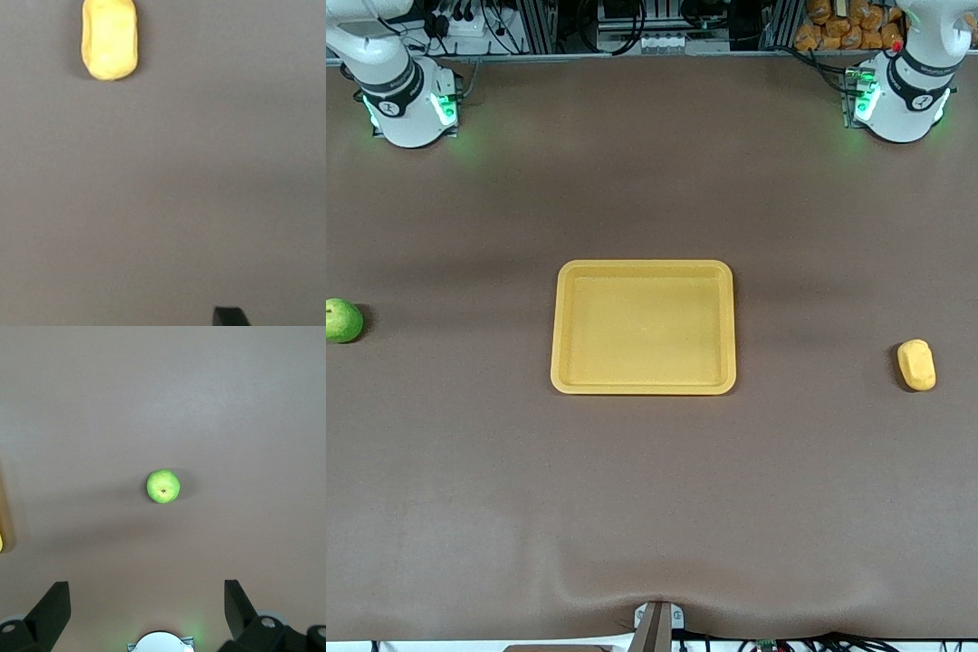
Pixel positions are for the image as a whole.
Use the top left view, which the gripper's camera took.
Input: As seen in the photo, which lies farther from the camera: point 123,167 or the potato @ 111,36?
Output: Point 123,167.
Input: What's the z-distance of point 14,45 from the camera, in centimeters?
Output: 60.2 centimeters.
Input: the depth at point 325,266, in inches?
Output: 27.3 inches.
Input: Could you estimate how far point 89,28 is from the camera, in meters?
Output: 0.563 meters.
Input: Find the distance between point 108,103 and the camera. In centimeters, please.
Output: 62.7 centimeters.
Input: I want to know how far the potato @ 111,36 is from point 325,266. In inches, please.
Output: 14.3 inches.
